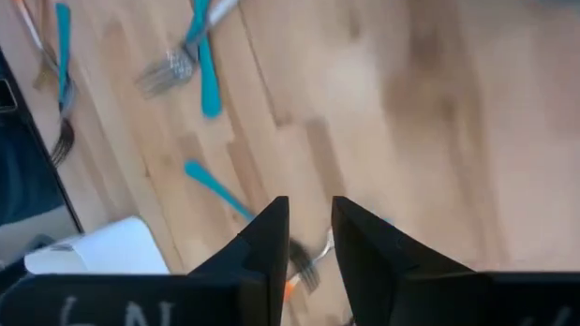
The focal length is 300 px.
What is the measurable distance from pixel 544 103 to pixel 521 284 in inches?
7.69

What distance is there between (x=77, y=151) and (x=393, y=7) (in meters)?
0.399

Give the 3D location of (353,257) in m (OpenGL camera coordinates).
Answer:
(0.018, -0.026, -0.085)

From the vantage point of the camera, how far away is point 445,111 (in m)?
0.203

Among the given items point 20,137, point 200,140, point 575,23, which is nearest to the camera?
point 575,23

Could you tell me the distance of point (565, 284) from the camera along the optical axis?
3.6 centimetres

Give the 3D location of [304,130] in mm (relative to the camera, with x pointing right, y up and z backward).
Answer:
(11, 26, -248)

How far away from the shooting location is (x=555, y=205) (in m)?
0.192

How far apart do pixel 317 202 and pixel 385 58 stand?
125 mm

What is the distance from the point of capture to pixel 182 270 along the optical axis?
36.6 cm

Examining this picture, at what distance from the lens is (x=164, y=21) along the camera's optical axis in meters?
0.275

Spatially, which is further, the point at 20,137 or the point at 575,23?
the point at 20,137

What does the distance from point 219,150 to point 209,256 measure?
0.127 m

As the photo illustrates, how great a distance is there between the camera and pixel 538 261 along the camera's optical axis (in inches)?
8.05

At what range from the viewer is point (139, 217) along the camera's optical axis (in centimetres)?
37.2

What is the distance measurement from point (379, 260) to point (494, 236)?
0.189m

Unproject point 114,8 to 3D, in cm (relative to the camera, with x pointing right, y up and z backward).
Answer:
(-17.2, 15.1, -29.5)

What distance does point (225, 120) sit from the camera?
0.911ft

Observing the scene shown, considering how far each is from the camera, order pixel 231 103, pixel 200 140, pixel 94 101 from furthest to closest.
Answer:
1. pixel 94 101
2. pixel 200 140
3. pixel 231 103

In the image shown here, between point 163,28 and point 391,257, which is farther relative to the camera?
point 163,28

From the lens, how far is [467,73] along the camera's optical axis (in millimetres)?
191

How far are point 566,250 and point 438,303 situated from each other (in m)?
0.215

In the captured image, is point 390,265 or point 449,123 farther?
point 449,123
